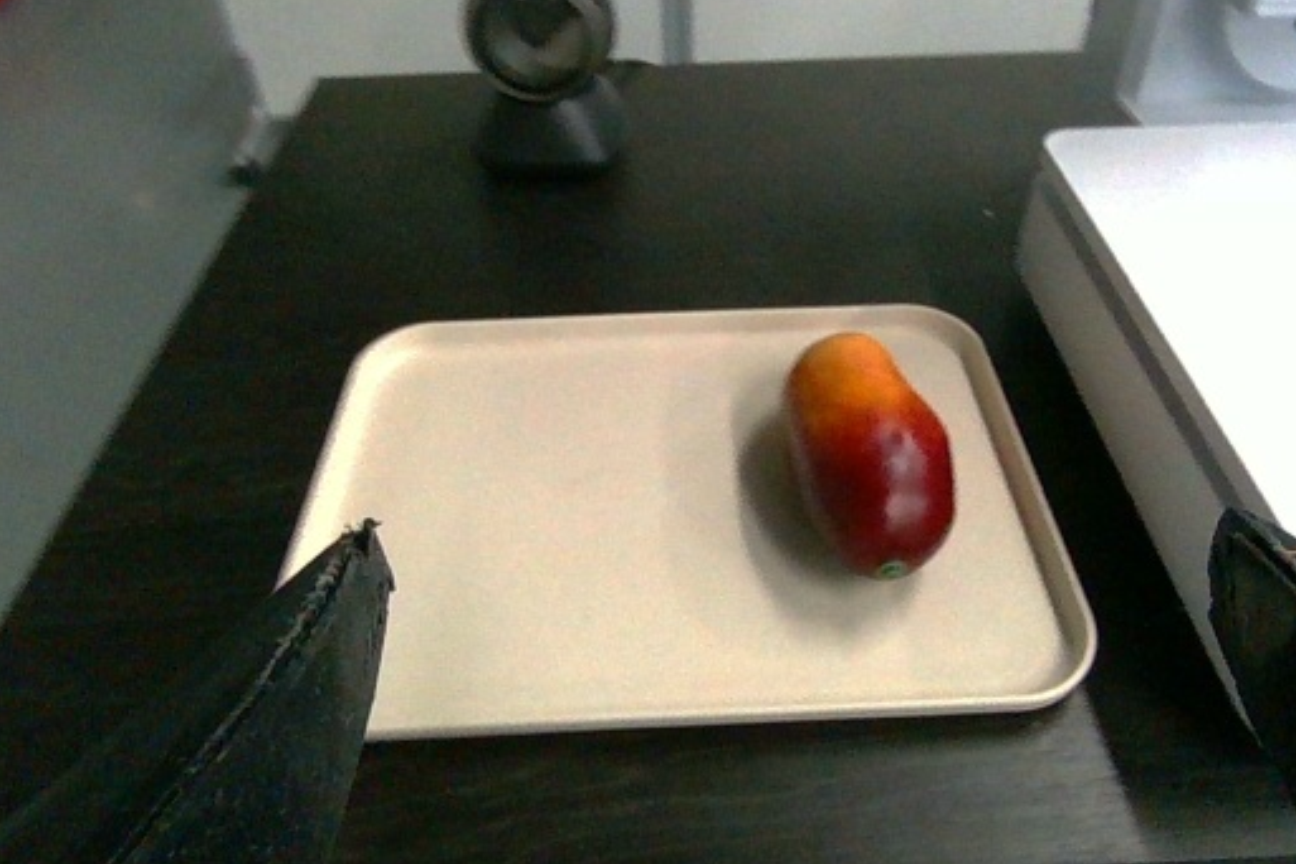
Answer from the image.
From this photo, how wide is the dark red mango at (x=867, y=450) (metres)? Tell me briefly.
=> 0.058m
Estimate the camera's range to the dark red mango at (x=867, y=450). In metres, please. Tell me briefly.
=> 0.376m.
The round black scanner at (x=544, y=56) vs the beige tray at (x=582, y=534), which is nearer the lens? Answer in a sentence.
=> The beige tray is closest.
